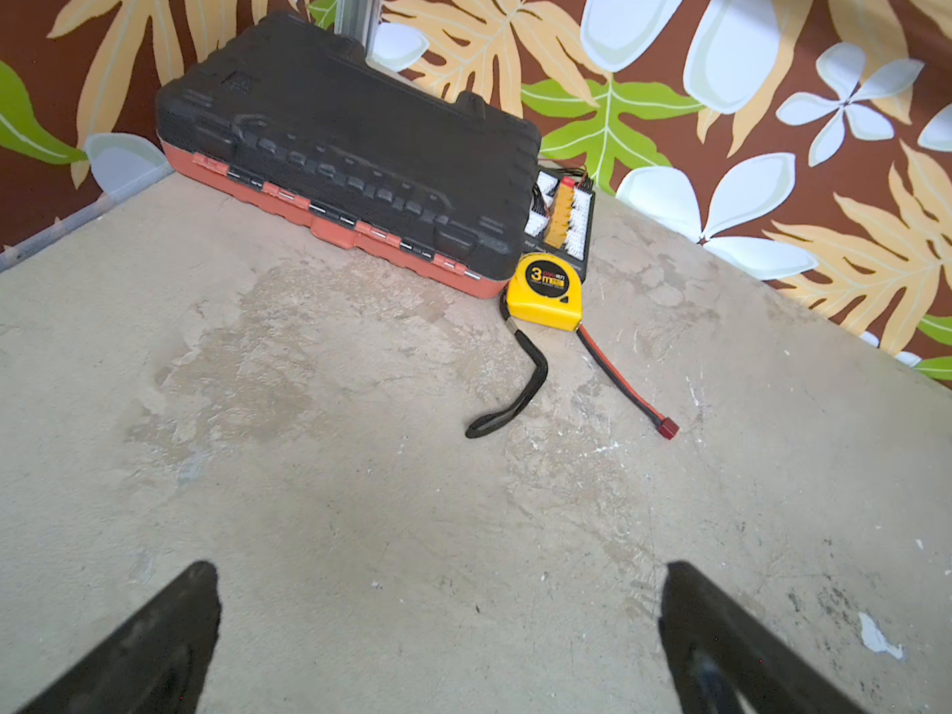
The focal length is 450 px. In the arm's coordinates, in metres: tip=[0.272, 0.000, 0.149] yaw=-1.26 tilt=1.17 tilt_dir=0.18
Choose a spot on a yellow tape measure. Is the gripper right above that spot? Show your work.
Yellow tape measure: pixel (543, 297)
Spot straight below the gripper: (338, 667)
Offset right in the picture ≈ 0.119 m
Offset up in the picture ≈ 0.215 m
Picture right, in the arm's axes = (cos(yaw), sin(yaw)) = (cos(-1.26), sin(-1.26)) = (0.306, -0.952)
Picture up, in the arm's axes = (-sin(yaw), cos(yaw)) = (0.952, 0.306)
Move = offset right × picture right + offset up × picture up = 0.119 × (0.306, -0.952) + 0.215 × (0.952, 0.306) = (0.241, -0.047) m
Goal = tip + move = (0.272, 0.000) + (0.241, -0.047) = (0.513, -0.047) m
Distance to move = √(0.241² + (-0.047)²) = 0.246 m
Lined up (within 0.02 m)? 0.246 ≥ 0.02, so no
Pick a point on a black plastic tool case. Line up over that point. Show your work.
Black plastic tool case: pixel (285, 113)
Spot straight below the gripper: (338, 667)
Offset right in the picture ≈ -0.085 m
Offset up in the picture ≈ 0.293 m
Picture right, in the arm's axes = (cos(yaw), sin(yaw)) = (cos(-1.26), sin(-1.26)) = (0.306, -0.952)
Picture up, in the arm's axes = (-sin(yaw), cos(yaw)) = (0.952, 0.306)
Move = offset right × picture right + offset up × picture up = -0.085 × (0.306, -0.952) + 0.293 × (0.952, 0.306) = (0.253, 0.171) m
Goal = tip + move = (0.272, 0.000) + (0.253, 0.171) = (0.525, 0.171) m
Distance to move = √(0.253² + 0.171²) = 0.305 m
Lined up before the move (within 0.02 m)? 0.305 ≥ 0.02, so no
